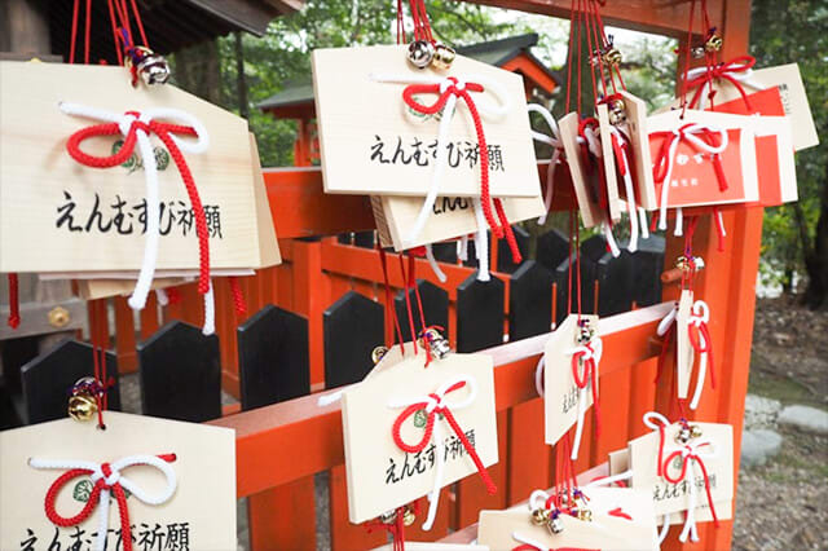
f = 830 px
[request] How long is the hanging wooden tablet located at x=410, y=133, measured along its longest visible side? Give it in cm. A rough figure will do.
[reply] It comes to about 15 cm.
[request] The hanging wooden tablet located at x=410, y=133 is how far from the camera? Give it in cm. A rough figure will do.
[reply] Estimated at 58 cm.
